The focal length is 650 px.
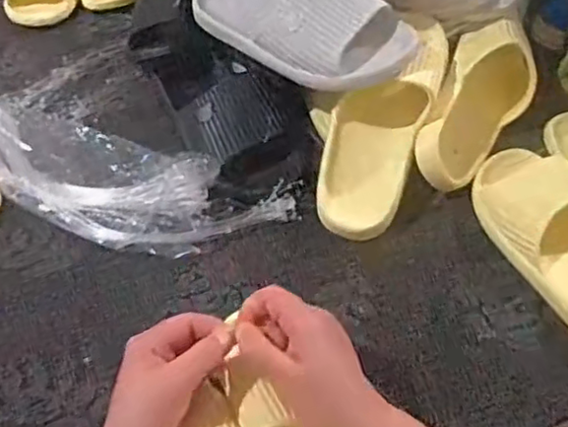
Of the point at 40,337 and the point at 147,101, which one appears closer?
the point at 40,337

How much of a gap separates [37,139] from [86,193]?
0.363 feet

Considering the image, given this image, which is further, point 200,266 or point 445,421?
point 200,266

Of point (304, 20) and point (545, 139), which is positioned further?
point (545, 139)

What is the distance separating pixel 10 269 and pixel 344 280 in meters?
0.33

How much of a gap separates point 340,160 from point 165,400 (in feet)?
0.97

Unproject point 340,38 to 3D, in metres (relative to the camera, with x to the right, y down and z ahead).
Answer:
(0.054, -0.169, 0.619)

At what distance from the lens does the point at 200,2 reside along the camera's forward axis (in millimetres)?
734

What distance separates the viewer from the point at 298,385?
465mm

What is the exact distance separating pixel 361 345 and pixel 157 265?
21.2 cm

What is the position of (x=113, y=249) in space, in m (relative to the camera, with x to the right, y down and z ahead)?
(-0.171, 0.036, 0.647)

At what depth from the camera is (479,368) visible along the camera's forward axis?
56.2 cm

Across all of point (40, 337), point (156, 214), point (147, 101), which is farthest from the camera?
point (147, 101)

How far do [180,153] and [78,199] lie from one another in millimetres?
120

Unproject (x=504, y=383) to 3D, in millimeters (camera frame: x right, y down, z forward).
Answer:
(185, 142, 551)

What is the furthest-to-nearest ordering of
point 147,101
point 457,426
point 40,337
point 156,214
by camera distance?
point 147,101 > point 156,214 > point 40,337 > point 457,426

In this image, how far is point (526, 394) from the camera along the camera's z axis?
54.4 cm

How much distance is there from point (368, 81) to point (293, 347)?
0.28 meters

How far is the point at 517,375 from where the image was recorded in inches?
21.75

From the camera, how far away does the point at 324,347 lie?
476mm

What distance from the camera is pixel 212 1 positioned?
2.398 ft

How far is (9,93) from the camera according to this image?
77.7 centimetres

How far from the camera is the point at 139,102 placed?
78.1cm
